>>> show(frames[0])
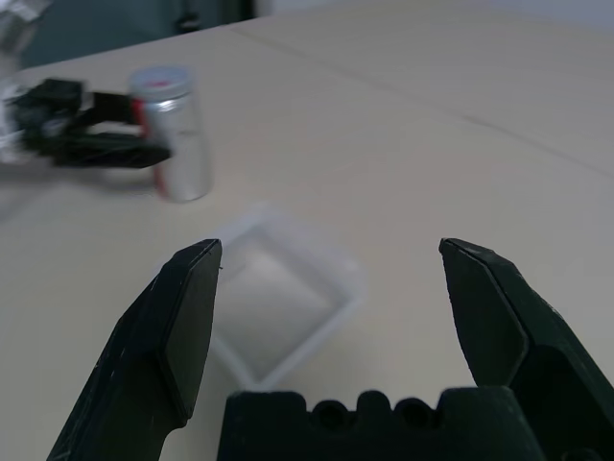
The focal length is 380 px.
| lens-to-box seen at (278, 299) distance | 0.290 metres |
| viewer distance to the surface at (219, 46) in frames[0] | 0.730 metres |
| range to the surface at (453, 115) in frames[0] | 0.497 metres |
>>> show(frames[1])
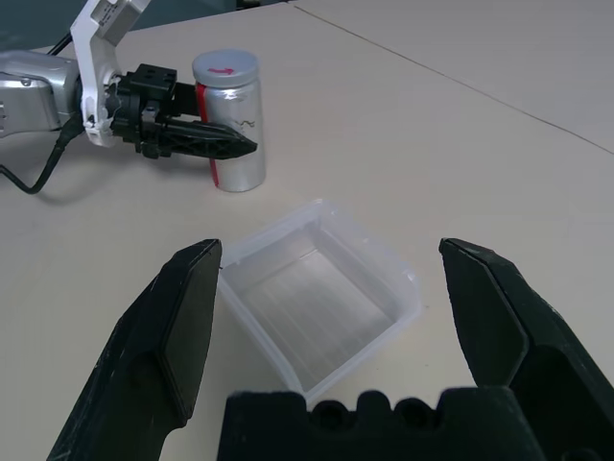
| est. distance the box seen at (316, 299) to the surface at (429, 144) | 0.242 metres |
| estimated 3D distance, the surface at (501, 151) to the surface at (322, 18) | 0.495 metres |
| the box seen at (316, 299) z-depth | 0.286 metres |
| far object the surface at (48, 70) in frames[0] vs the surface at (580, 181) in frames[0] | the surface at (48, 70) in frames[0] |
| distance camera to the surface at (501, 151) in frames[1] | 0.411 metres |
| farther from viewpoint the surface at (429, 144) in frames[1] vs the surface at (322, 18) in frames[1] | the surface at (322, 18) in frames[1] |
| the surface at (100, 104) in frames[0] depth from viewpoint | 0.343 metres |
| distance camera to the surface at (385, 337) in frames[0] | 0.262 metres |
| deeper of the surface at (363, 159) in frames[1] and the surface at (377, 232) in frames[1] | the surface at (363, 159) in frames[1] |
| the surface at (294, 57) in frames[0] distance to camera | 0.677 metres |
